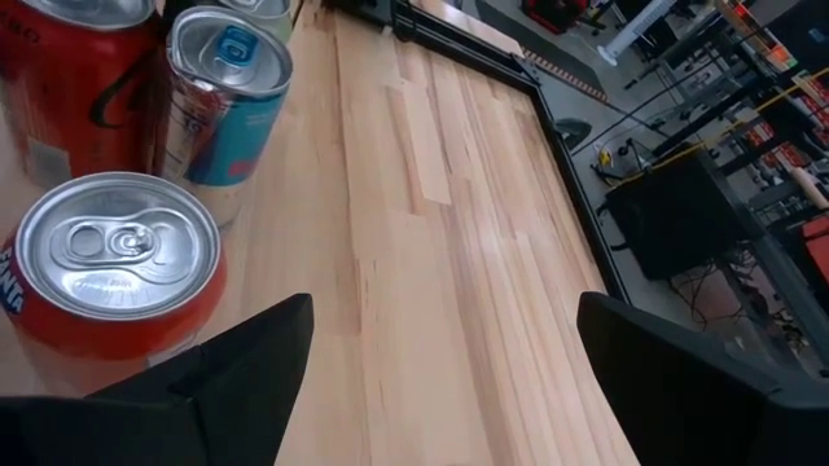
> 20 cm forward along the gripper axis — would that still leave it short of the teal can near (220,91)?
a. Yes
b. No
b. No
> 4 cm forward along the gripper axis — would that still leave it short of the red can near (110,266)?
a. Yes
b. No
b. No
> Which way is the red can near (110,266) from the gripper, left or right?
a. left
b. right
a. left
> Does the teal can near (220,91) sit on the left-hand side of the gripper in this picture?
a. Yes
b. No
a. Yes
